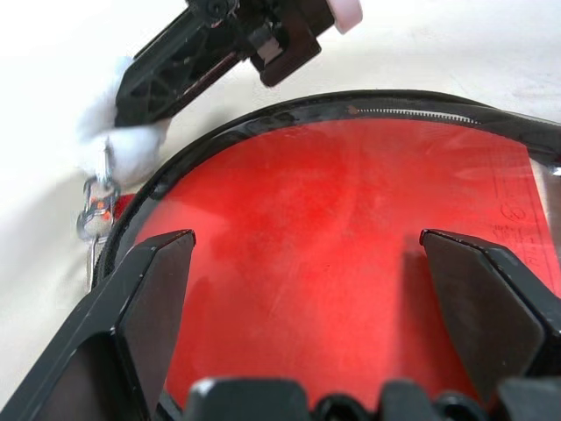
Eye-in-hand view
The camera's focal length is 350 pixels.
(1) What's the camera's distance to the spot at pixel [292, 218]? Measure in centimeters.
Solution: 12.5 cm, roughly.
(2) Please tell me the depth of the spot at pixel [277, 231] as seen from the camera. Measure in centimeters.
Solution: Depth: 12.3 cm.
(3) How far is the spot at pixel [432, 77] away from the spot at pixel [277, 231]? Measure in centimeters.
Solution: Just about 14.7 cm.
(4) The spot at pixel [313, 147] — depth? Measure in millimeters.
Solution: The spot at pixel [313, 147] sits about 149 mm away.
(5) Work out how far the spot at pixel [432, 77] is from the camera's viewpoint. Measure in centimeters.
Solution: Maybe 20.1 cm.
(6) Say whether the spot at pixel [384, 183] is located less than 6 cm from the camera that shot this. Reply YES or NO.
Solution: NO.
